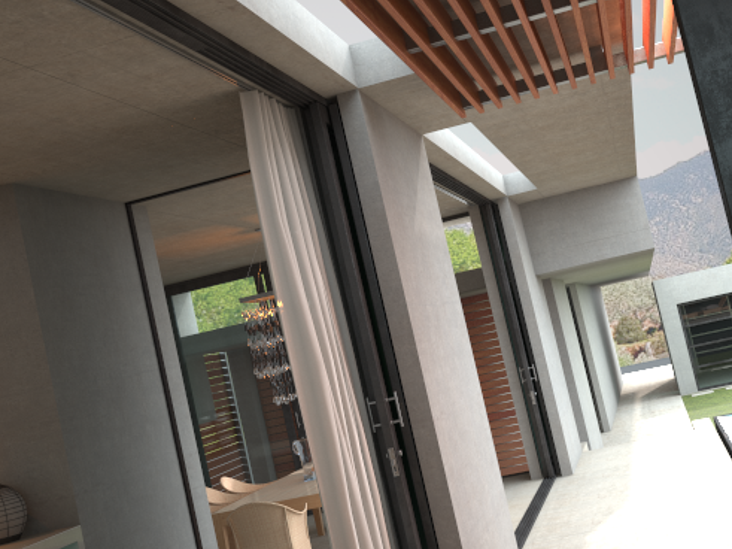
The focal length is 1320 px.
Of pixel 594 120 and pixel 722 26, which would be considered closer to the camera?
pixel 722 26

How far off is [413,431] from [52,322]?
2.30 meters

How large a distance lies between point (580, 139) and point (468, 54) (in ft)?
18.0

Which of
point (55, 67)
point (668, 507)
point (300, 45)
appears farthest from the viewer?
point (668, 507)

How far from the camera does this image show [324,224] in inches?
289

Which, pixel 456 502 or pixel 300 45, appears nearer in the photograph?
pixel 300 45

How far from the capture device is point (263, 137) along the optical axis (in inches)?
261

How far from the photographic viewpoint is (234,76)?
20.9ft

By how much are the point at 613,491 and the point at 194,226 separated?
16.2ft

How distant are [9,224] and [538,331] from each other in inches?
340

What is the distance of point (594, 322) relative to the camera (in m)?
30.6

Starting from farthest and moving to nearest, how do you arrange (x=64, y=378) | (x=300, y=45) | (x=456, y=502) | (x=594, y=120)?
1. (x=594, y=120)
2. (x=64, y=378)
3. (x=456, y=502)
4. (x=300, y=45)

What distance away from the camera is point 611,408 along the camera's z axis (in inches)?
1148

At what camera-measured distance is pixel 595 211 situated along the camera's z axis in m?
16.6

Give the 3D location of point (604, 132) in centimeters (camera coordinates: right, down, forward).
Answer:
(208, -125, 1160)

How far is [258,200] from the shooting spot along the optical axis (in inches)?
259

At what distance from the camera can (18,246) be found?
7.72 m

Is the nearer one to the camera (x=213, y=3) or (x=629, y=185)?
(x=213, y=3)

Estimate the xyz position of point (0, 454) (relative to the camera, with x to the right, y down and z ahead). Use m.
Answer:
(-2.16, 1.06, 7.72)

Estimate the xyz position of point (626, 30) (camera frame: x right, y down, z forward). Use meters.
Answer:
(1.26, -1.18, 6.44)

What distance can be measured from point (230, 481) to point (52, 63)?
30.6 feet

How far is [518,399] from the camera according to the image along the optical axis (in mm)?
15327

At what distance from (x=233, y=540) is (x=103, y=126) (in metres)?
6.38
